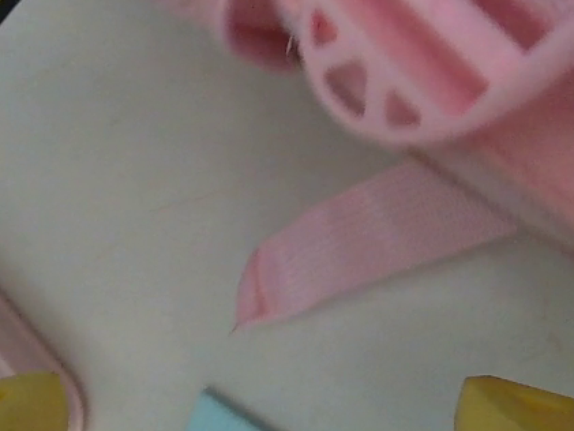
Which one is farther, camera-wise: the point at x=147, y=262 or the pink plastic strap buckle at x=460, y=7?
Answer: the point at x=147, y=262
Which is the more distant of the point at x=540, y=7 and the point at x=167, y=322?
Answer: the point at x=167, y=322
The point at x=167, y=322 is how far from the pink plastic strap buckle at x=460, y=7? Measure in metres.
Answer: 0.156m
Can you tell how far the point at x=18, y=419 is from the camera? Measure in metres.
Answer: 0.076m
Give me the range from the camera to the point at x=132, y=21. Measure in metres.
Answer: 0.214m
